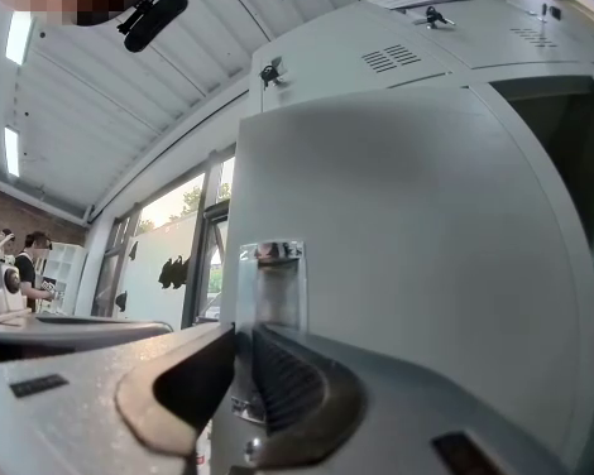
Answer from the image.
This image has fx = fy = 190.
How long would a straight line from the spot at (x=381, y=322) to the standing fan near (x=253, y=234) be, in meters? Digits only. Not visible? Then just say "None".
None
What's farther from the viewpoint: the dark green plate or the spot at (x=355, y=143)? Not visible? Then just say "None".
None
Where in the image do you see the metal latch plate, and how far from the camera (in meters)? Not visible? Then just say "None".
(x=271, y=277), 0.119 meters
